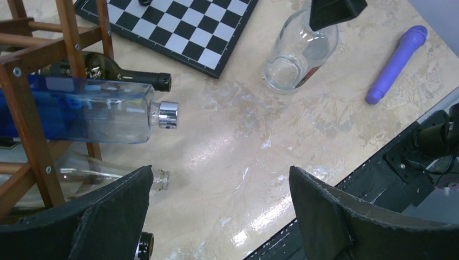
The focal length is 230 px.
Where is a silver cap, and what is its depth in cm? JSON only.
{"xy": [168, 112], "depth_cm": 28.0}
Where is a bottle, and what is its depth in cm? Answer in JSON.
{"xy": [99, 111], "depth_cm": 25.6}
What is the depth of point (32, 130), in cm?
21.7
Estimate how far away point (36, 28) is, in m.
0.354
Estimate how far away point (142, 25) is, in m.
0.457
